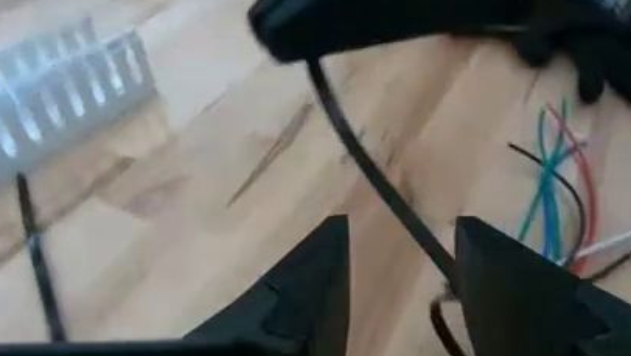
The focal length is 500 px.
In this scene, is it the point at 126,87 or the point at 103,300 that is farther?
the point at 126,87

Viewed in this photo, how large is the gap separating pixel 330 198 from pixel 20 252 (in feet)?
0.488

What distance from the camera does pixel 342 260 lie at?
85mm

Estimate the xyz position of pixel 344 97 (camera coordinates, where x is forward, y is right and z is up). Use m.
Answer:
(0.330, 0.019, 0.053)

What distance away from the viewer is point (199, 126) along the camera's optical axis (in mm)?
317

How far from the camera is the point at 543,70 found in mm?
336

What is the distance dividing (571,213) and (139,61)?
0.270m

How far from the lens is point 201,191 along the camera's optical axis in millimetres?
272

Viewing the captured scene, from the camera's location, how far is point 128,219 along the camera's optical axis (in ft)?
0.856

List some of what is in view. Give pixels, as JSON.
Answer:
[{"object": "dark ziptie", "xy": [372, 179]}]

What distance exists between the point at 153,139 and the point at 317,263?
0.252m

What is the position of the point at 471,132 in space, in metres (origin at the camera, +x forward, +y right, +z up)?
(0.291, 0.093, 0.027)

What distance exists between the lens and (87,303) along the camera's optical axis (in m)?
0.225

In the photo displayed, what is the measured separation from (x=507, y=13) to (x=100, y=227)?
21.3 cm

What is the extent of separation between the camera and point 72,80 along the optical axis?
0.299 meters

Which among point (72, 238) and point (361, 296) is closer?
point (361, 296)

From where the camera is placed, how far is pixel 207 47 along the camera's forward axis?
0.399 metres

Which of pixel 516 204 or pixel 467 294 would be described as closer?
pixel 467 294
